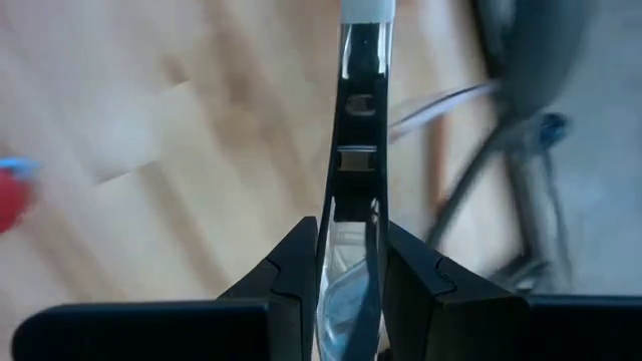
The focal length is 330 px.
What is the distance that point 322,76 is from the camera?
0.28 m

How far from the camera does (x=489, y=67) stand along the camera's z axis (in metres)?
0.34

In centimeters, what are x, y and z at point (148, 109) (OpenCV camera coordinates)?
(-12.5, -5.1, 23.8)

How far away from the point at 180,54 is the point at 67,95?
79mm

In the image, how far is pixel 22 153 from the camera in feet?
0.71

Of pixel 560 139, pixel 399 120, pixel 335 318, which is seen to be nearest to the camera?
pixel 335 318

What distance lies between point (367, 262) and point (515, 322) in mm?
45

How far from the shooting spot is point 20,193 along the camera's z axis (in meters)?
0.21

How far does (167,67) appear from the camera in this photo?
0.24 metres

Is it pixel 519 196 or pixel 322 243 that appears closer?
pixel 322 243

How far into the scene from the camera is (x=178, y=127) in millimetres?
247

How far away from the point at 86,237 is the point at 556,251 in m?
0.48

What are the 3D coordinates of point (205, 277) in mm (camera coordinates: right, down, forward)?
(-95, 82, 271)

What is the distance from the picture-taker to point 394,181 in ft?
1.05

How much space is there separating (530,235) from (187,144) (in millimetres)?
391

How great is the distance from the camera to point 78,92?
0.22 m

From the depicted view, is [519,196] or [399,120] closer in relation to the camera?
[399,120]

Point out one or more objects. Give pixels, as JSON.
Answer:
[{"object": "slim clear-handled utensil", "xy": [353, 202]}]
